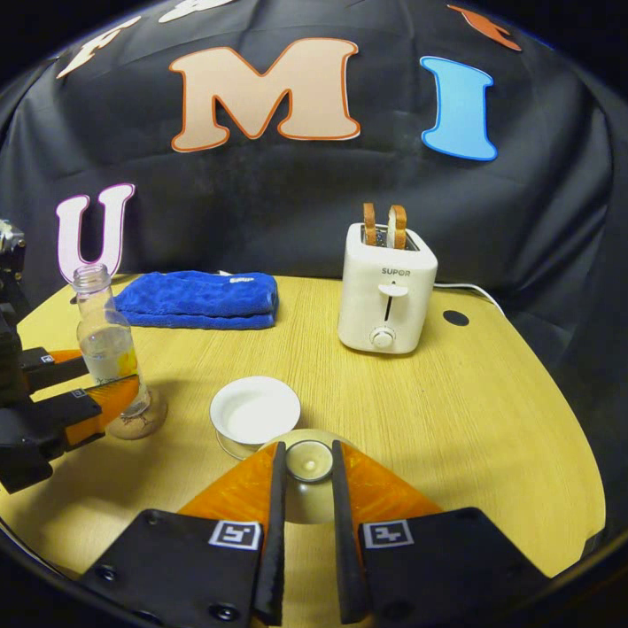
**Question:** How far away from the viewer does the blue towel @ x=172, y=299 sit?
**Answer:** ~50.0 cm.

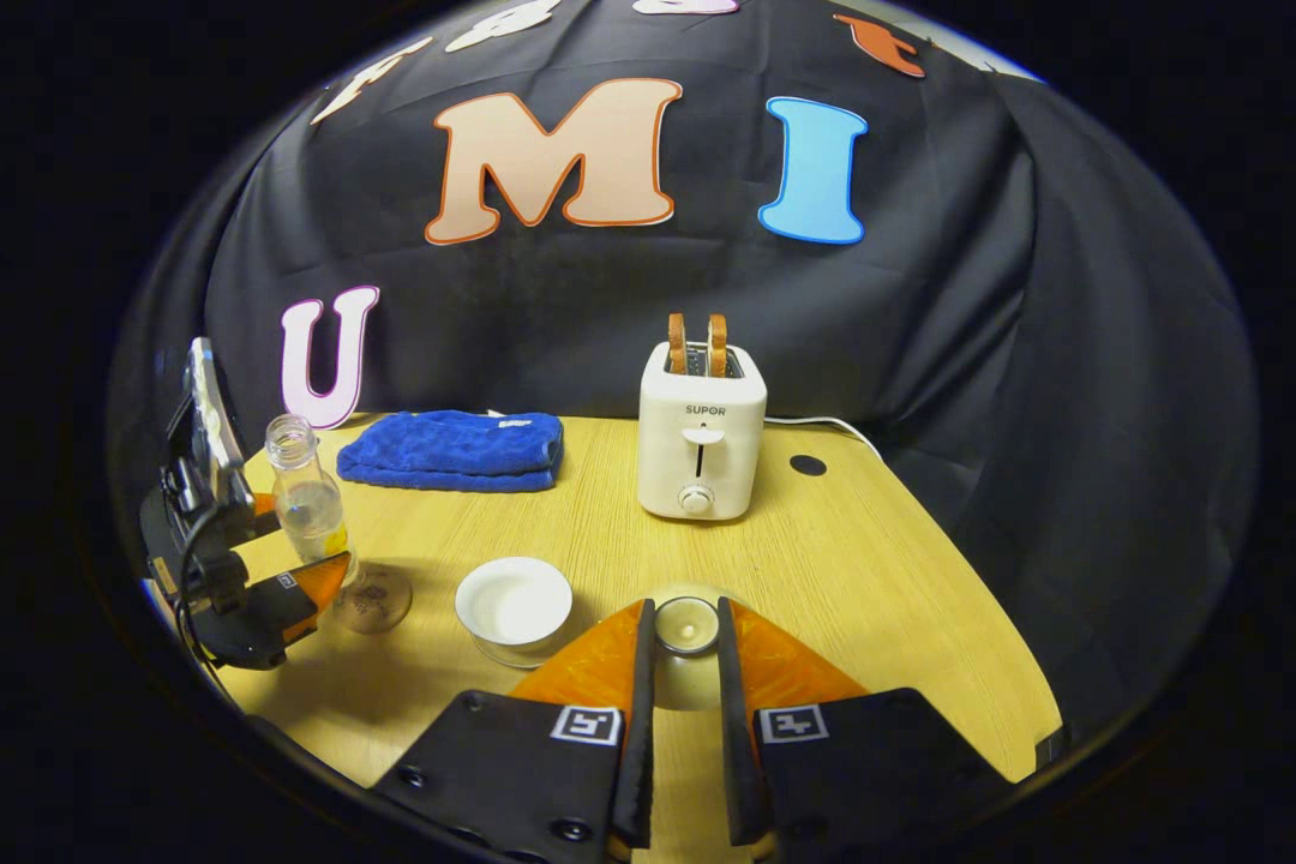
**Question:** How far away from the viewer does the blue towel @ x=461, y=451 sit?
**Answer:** ~45.8 cm.

